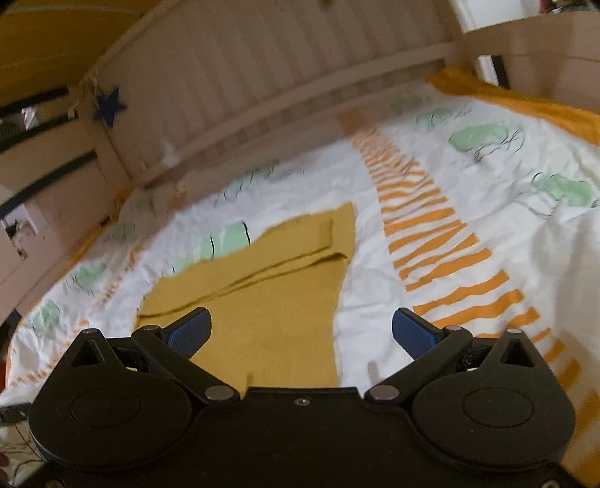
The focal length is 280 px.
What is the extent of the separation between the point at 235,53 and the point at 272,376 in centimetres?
124.1

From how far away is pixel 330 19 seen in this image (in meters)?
0.86

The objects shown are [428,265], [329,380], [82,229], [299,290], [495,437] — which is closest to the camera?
[495,437]

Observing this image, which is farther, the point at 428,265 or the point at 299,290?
the point at 299,290

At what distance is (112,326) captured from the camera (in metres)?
0.47

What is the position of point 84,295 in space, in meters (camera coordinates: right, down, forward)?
(-0.703, 0.153, 0.686)

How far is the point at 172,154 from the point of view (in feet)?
3.98

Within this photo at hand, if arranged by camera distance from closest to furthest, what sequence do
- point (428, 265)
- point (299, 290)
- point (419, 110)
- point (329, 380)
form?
point (329, 380)
point (428, 265)
point (299, 290)
point (419, 110)

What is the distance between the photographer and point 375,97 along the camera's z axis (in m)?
0.96

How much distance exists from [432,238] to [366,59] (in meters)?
1.01

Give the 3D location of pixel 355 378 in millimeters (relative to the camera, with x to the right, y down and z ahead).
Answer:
(39, 98, 192)

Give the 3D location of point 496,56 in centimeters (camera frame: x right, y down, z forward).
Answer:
(61.9, -61.5, 57.8)

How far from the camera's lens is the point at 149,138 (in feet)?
3.99

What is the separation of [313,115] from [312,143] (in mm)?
225

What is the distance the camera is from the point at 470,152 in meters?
0.40

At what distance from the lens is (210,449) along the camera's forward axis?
3.9 cm

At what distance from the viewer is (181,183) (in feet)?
3.90

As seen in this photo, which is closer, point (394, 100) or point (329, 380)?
point (329, 380)

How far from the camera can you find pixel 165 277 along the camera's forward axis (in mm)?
543

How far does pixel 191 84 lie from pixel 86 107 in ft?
2.22

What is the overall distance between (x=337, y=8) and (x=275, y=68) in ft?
1.26

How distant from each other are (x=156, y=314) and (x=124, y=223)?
0.76 m

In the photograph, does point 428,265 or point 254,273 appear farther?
point 254,273
